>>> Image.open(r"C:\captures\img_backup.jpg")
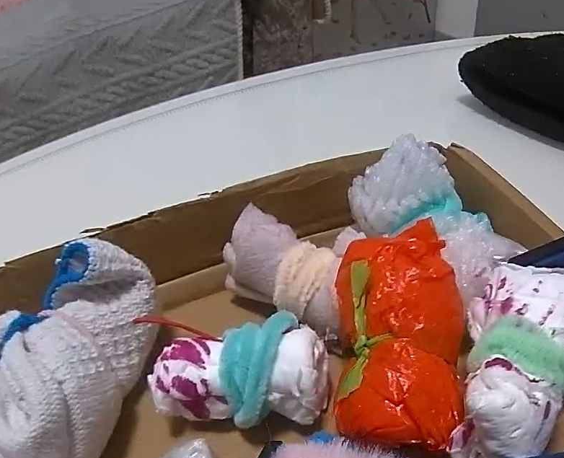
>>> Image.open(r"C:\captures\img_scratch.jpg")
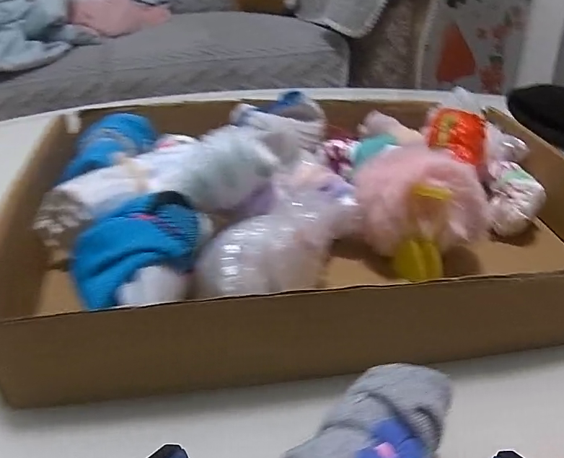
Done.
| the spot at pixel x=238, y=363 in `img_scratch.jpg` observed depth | 19.6 cm |
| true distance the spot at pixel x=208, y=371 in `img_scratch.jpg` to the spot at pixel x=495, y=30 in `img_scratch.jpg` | 174.2 cm |
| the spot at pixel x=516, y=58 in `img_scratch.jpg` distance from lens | 168.1 cm |
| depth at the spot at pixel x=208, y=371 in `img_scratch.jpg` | 19.6 cm |
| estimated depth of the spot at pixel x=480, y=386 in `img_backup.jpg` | 12.7 cm |
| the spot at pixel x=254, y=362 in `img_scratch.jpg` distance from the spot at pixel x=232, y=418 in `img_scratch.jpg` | 2.3 cm |
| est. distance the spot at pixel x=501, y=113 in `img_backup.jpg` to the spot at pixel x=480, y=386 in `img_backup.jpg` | 27.0 cm |
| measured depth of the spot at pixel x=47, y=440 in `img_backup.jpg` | 13.5 cm |
